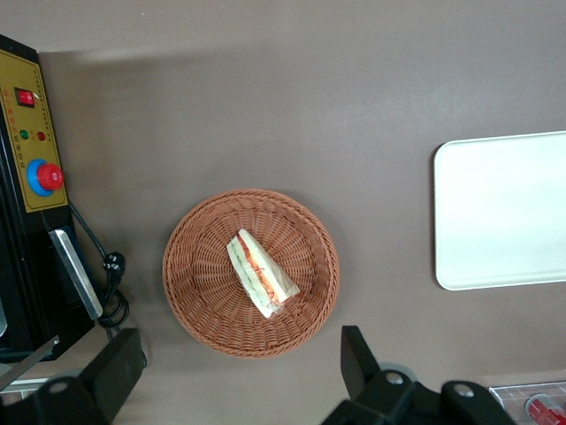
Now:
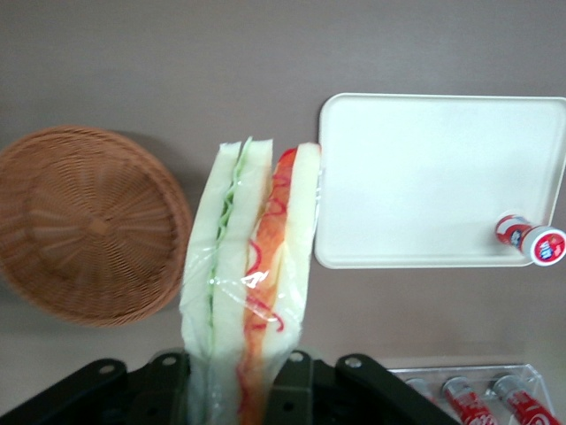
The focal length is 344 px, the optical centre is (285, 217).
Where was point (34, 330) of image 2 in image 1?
[190, 367]
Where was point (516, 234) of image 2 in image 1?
out of view
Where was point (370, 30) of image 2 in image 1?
[470, 89]
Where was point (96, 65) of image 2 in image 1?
[251, 139]
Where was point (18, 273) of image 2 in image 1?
[190, 314]
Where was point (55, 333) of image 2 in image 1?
[207, 369]
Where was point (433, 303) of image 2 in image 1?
[547, 317]
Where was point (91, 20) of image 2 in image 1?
[248, 106]
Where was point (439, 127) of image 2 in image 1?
[536, 160]
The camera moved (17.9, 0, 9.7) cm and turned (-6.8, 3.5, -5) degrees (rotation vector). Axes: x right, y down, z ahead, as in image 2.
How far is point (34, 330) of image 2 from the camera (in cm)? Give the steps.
Match in image 1: (190, 367)
Lens distortion: small
Corrected for the turn = (190, 367) rotated by (6.8, -3.5, 5) degrees = (161, 314)
Disparity in x = 161 - 34 = 127 px
Pixels from centre = 161 - 285 = -124 px
Depth = (focal length * move right - pixels from centre * move ahead) / disparity = (344 * 17.9 - (-124) * 9.7) / 127 = (6157.6 - (-1202.8)) / 127 = 7360.4 / 127 = 58.0 cm
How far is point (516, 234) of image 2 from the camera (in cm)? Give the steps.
Match in image 1: out of view, so can't triangulate
Depth: about 52.6 cm
